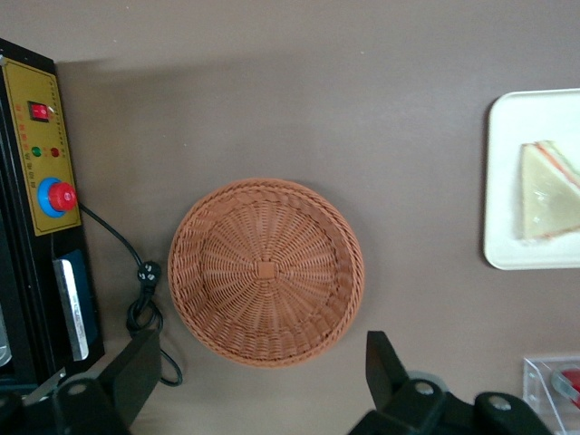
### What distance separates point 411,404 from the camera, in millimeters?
That's 97 mm.

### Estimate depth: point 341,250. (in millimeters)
528 mm or so.

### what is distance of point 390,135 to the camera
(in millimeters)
Estimated at 531 mm.

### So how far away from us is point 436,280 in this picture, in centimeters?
56 cm.

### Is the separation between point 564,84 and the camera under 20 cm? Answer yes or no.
no

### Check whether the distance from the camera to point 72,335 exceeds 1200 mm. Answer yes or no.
no

